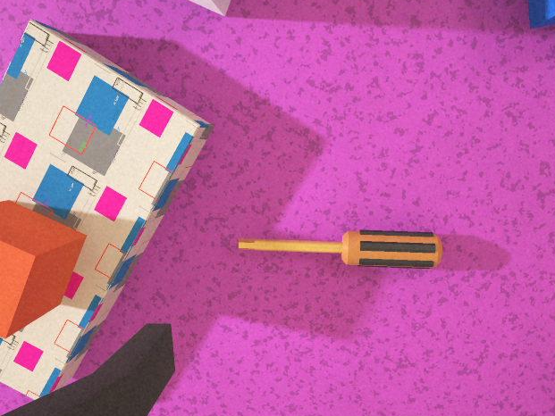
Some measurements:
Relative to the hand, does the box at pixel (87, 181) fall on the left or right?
left
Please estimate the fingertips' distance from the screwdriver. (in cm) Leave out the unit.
14.9
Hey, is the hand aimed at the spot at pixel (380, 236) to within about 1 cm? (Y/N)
N.
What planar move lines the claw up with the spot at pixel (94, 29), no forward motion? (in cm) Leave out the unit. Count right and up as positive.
(-14.6, 10.9)
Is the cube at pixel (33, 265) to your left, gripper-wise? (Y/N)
Y.
